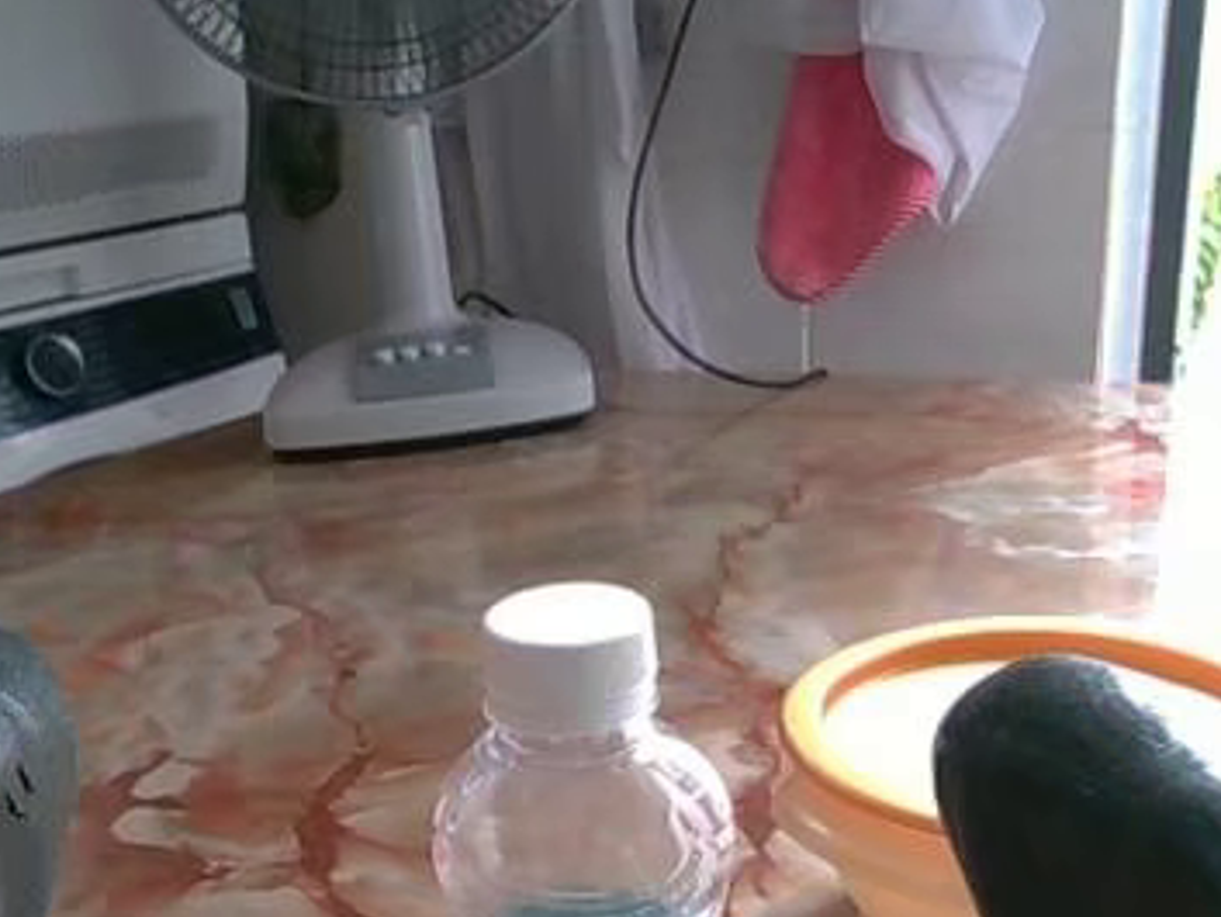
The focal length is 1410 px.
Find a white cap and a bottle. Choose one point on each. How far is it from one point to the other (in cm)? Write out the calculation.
White cap: pixel (568, 659), depth ≈ 22.8 cm
Bottle: pixel (586, 825), depth ≈ 23.7 cm
Gap in the image plane ≈ 2.8 cm
Depth gap = 23.7 − 22.8 = 0.9 cm
Total distance = √(gap in the image plane² + depth gap²) = √(2.8² + 0.9²) = 2.9 cm
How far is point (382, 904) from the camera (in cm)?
41.9
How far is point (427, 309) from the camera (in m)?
1.07
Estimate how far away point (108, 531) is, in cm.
85.3
